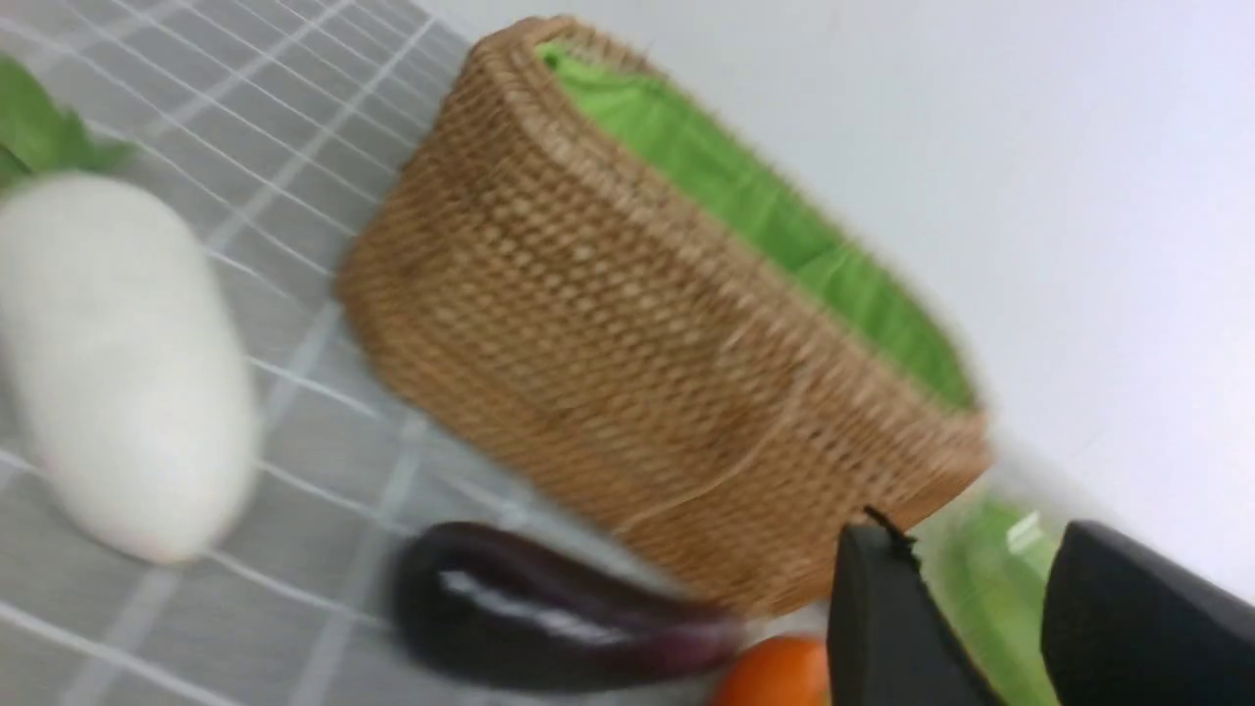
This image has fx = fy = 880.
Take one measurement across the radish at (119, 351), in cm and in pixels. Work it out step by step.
Actual span ≈ 12.4 cm
Edge pixels: (52, 177), (198, 556)
Span in pixels = √((198 − 52)² + (556 − 177)²) = 406 px
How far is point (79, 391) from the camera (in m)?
0.22
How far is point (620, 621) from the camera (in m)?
0.29
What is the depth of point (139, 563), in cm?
23.9
